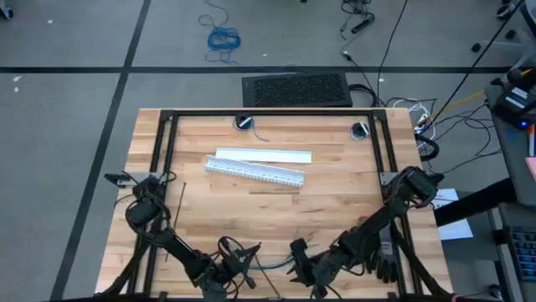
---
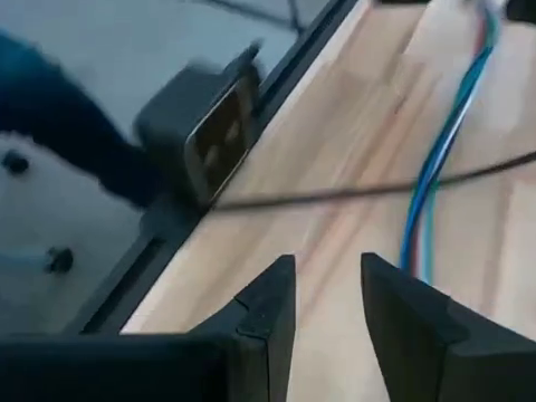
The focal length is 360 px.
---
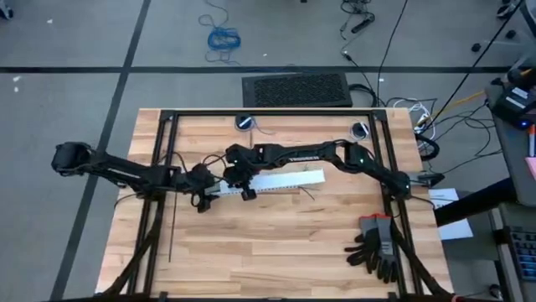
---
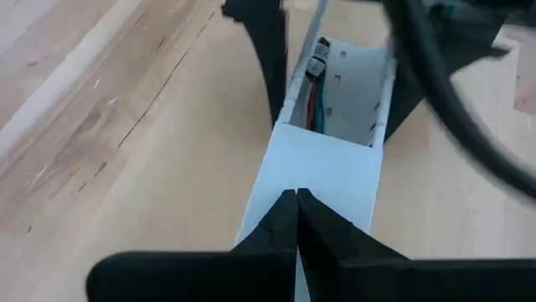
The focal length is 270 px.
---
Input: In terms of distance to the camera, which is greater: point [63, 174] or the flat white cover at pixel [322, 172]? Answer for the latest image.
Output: Point [63, 174]
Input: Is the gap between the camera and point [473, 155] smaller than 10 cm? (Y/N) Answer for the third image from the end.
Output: N
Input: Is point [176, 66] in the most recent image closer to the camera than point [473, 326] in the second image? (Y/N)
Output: N
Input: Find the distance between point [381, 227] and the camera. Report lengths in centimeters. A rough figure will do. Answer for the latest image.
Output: 14 cm
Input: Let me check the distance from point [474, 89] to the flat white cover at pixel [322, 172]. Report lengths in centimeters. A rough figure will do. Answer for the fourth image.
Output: 13 cm
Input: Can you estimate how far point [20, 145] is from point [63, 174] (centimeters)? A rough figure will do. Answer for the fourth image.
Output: 3 cm
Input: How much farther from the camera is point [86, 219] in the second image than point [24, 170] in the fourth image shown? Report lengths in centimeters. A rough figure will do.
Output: 84 cm
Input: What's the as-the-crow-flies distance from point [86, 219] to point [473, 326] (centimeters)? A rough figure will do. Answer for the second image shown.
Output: 105 cm
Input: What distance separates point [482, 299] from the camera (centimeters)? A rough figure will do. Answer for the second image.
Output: 16 cm
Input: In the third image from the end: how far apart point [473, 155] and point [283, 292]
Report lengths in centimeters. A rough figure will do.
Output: 18 cm
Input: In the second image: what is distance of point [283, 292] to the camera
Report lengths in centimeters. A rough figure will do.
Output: 8 cm
